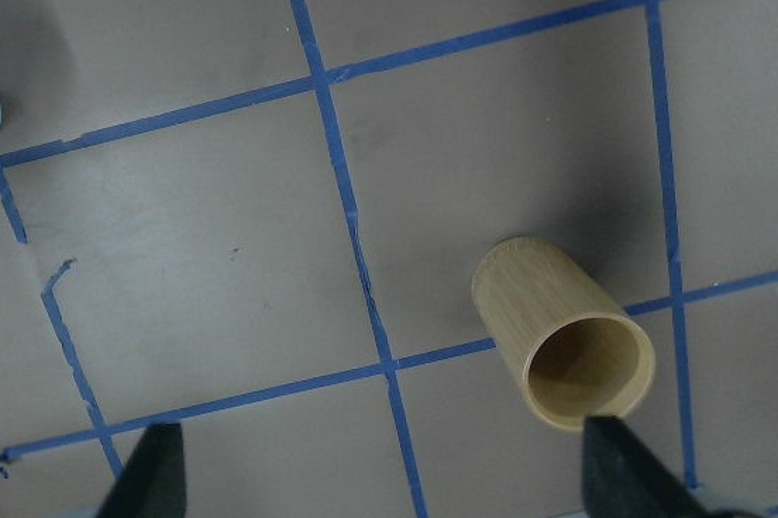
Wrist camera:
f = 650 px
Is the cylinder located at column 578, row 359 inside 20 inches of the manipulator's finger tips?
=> yep
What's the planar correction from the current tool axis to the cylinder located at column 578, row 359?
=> 6.5 inches to the right, then 3.4 inches down
